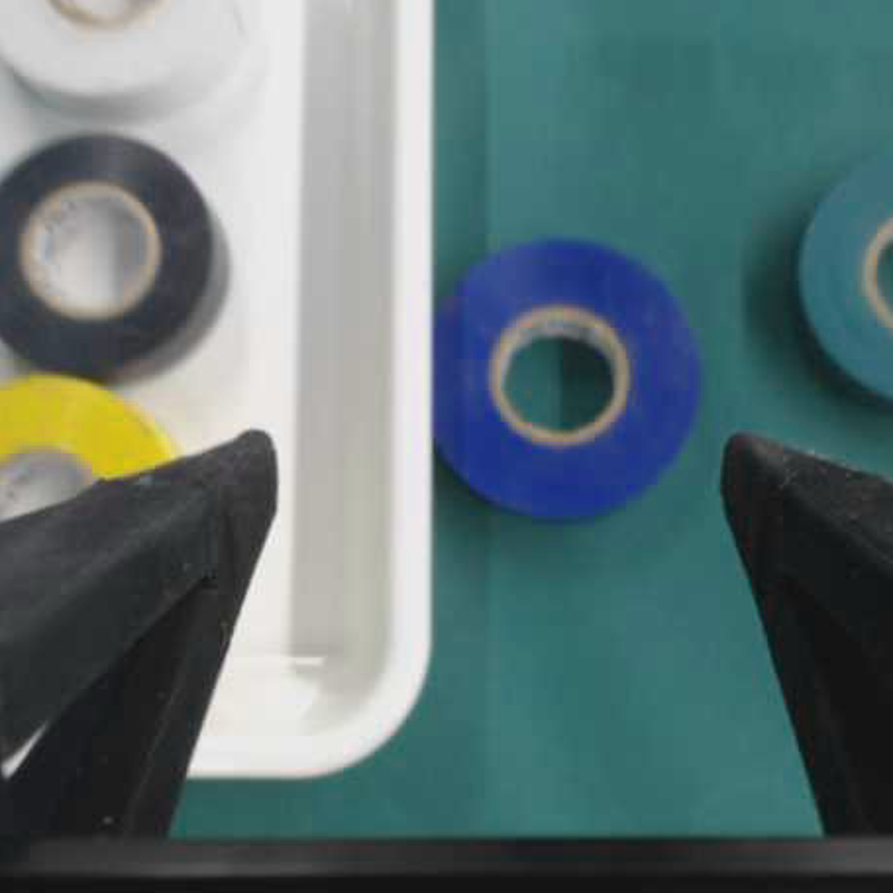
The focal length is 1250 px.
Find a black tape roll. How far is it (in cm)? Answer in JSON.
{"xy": [83, 344], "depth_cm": 33.2}
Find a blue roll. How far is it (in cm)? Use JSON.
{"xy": [585, 293], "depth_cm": 33.4}
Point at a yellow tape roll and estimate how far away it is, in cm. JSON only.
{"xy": [65, 420], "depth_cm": 32.8}
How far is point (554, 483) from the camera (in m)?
0.326
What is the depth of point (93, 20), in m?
0.350
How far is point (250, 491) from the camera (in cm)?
15.3
